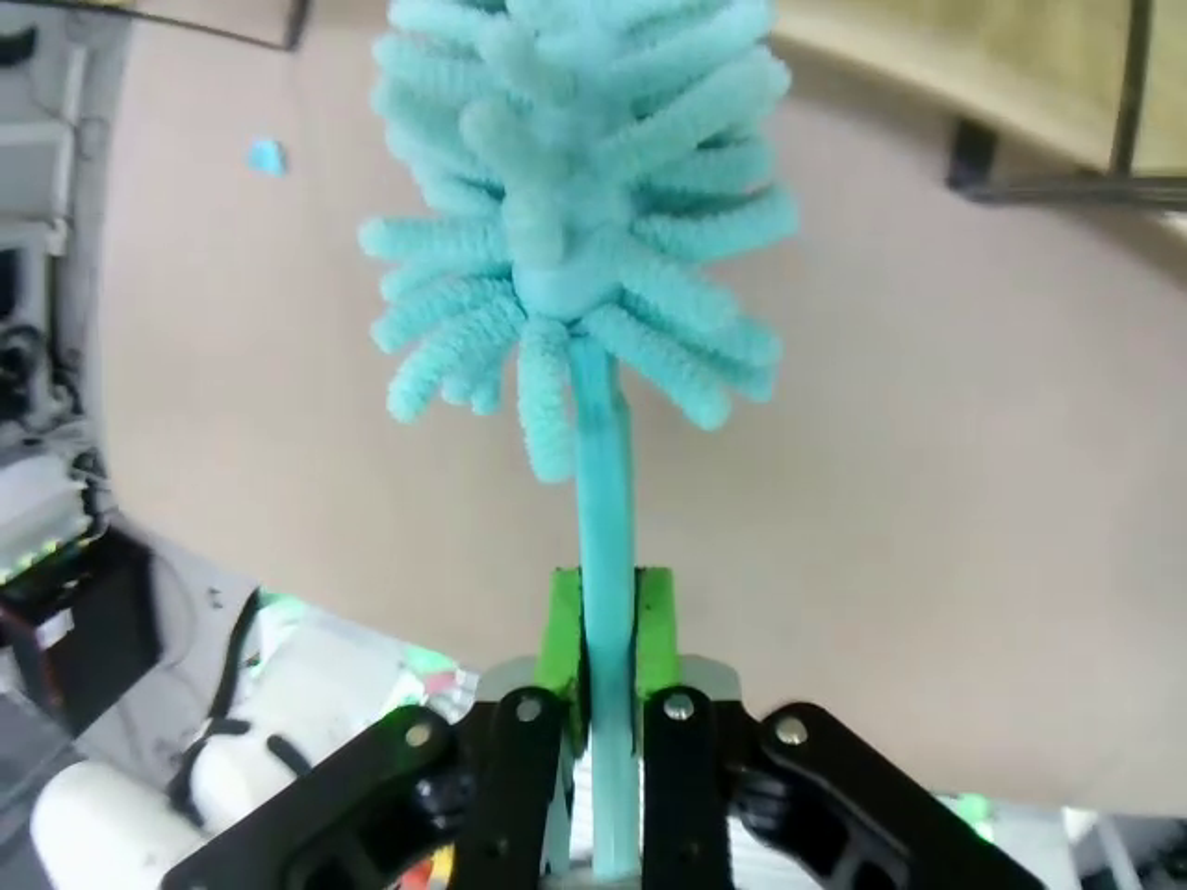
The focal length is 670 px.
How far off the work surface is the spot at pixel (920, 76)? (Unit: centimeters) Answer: It's 16.3cm up.
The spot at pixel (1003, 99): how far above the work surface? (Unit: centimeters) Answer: It's 16.3cm up.
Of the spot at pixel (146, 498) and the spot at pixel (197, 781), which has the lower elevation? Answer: The spot at pixel (146, 498) is lower.
